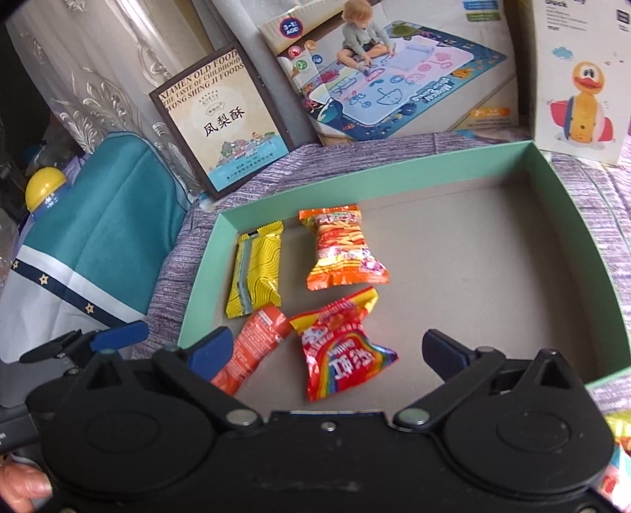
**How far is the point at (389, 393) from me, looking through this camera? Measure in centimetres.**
About 21.5 centimetres

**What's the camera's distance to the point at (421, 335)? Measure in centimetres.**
About 23.1 centimetres

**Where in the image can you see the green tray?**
(394, 174)

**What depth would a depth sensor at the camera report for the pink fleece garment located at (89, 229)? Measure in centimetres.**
Not in this picture

